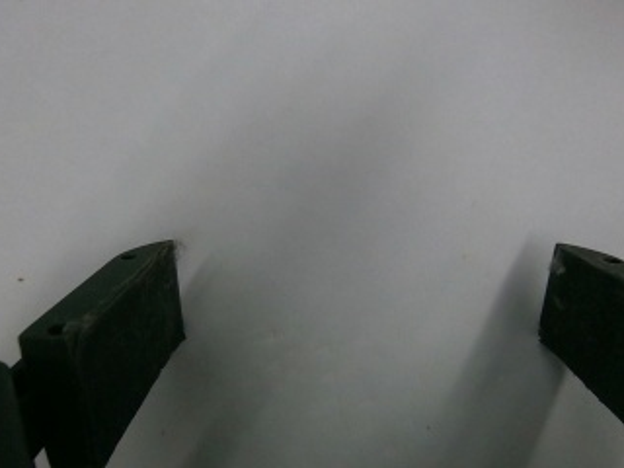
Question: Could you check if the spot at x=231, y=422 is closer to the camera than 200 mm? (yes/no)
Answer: Yes

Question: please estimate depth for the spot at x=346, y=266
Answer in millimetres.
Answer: I'd estimate 103 mm.

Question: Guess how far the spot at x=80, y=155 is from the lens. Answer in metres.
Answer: Approximately 0.112 m.

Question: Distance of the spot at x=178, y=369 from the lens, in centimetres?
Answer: Its depth is about 9.8 cm.

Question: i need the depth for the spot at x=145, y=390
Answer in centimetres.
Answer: Around 7.4 cm.

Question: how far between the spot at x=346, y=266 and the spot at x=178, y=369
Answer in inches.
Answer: I get 1.8 in.

